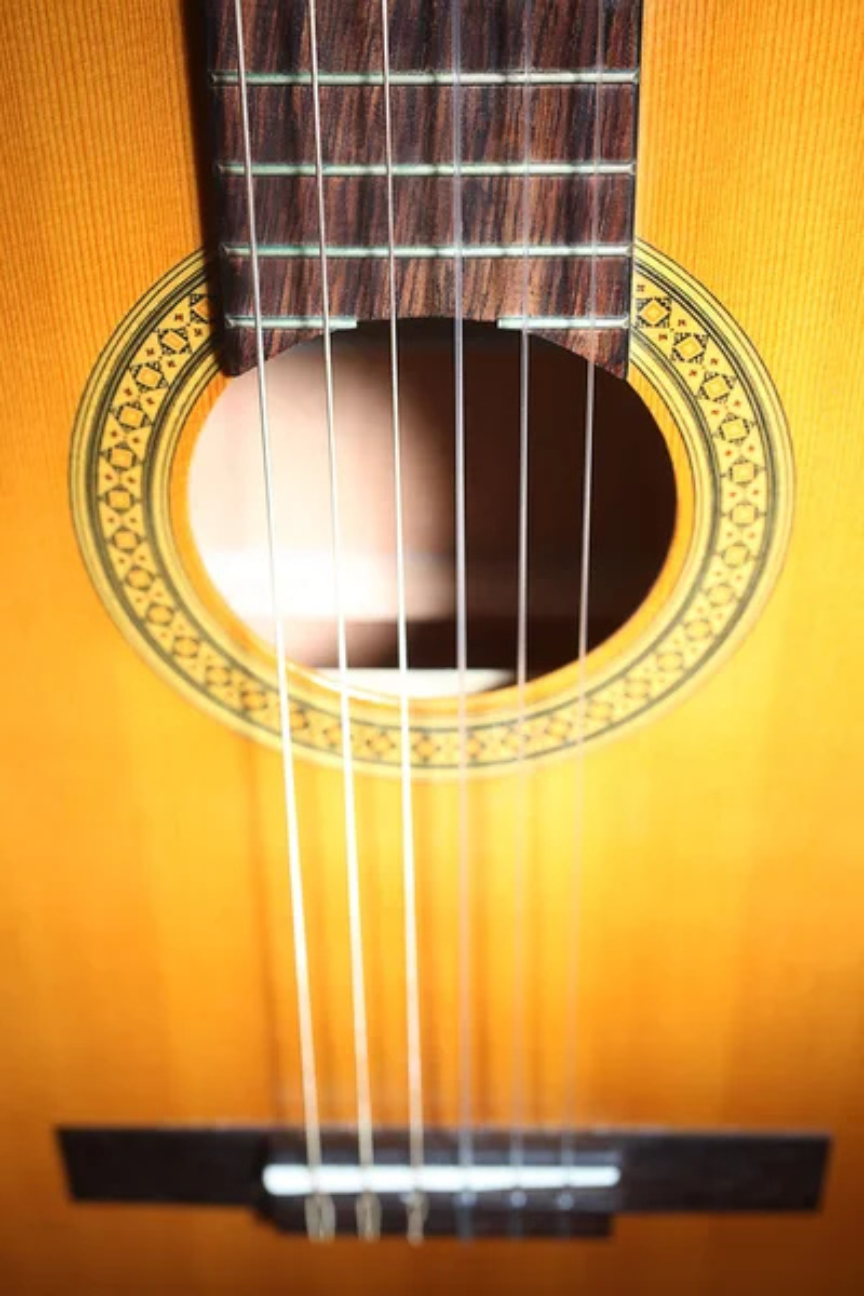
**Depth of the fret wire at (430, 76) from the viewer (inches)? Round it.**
12 inches.

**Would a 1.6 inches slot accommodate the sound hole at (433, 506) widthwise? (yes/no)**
No.

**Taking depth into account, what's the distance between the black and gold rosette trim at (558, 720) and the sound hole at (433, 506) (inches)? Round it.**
2 inches.

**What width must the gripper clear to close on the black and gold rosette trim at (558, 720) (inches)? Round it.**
4 inches.

